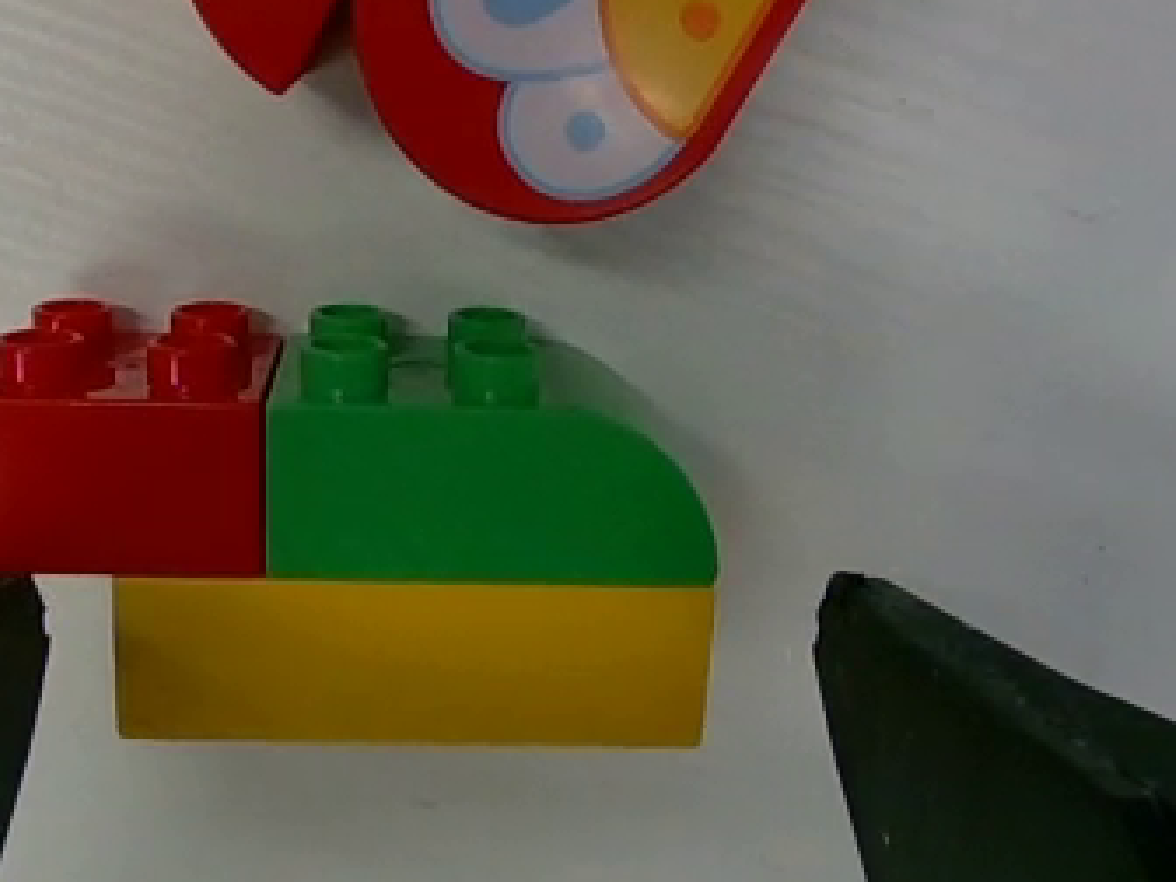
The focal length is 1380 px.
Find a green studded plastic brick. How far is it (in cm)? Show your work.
Position in the image: (484, 453)
Edge pixels: (266, 440), (658, 450)
Size in the image = sqrt((658 - 266)**2 + (450 - 440)**2) = 392 px
Real size ~ 4.0 cm
Distance = focal length * real size / size in the image = 1380 * 4.0 / 392 = 14.1 cm
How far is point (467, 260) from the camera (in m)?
0.165
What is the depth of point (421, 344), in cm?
16.4
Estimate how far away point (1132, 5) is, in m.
0.158
